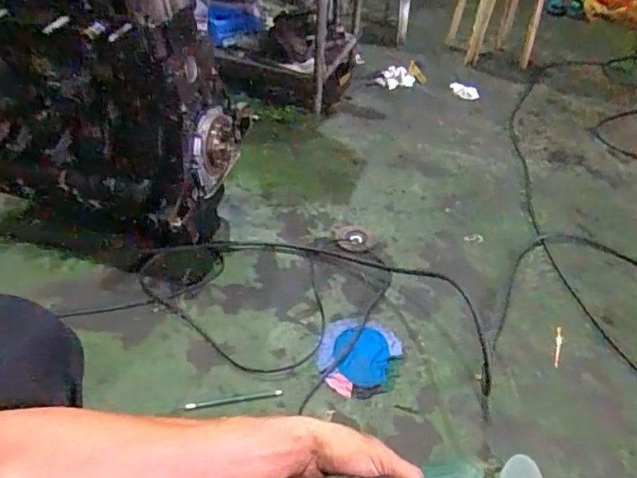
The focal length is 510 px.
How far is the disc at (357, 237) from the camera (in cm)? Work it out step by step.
Endpoints: (334, 239), (374, 239)
True size ≈ 10.0 cm
Size in pixels = 374 − 334 = 40 px
Distance from the camera = focal length × true size / size in pixels = 510 × 10.0 / 40 = 127.5 cm
